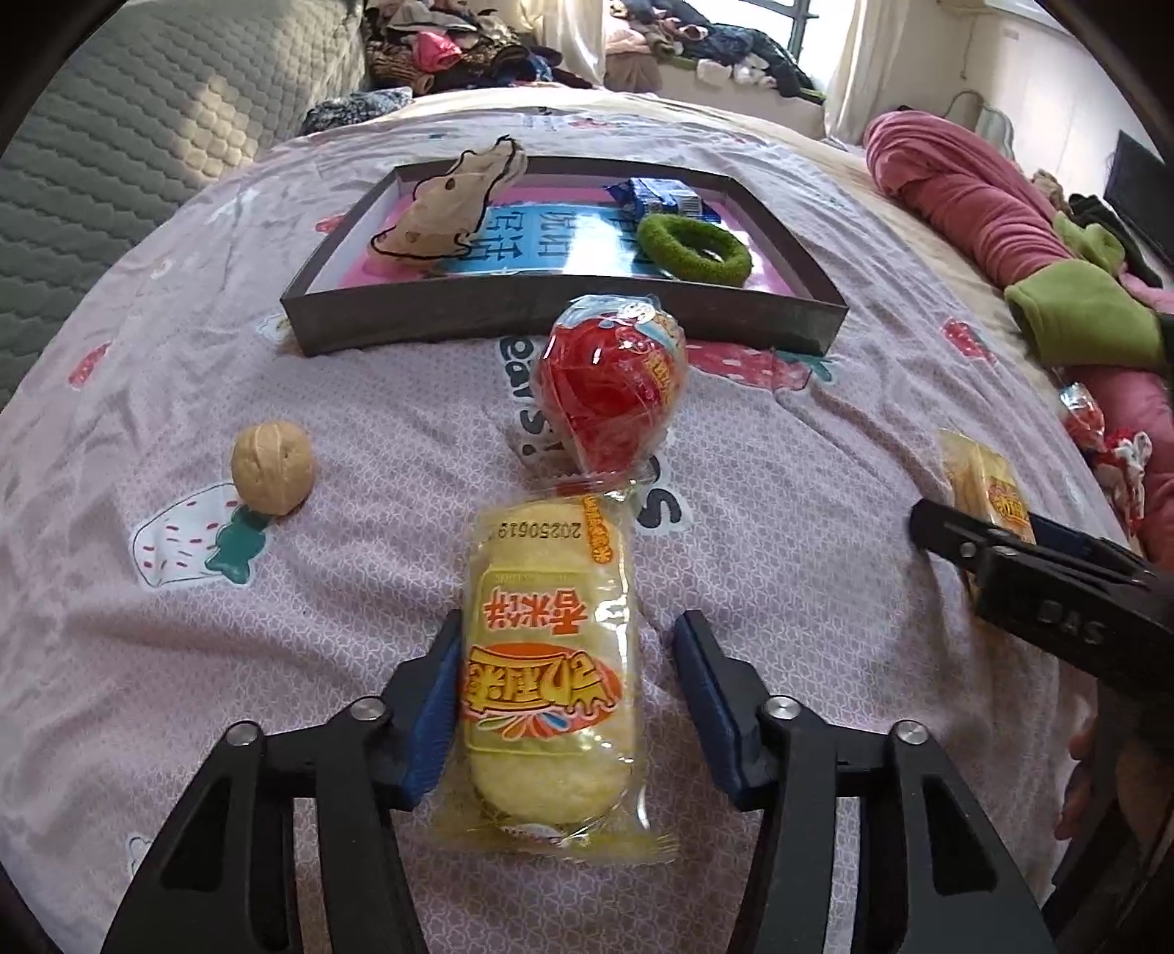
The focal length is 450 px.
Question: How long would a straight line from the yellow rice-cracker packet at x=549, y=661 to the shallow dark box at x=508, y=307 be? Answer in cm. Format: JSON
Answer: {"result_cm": 16.6}

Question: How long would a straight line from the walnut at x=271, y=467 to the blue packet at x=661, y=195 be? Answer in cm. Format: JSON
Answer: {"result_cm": 30.5}

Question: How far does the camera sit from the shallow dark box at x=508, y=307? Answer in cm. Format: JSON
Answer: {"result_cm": 19.7}

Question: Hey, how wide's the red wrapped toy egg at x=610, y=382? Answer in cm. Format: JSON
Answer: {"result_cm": 4.5}

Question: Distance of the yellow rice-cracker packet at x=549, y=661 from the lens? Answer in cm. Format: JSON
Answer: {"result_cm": 9.1}

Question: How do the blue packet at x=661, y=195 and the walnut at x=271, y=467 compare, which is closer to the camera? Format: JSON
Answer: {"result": "walnut"}

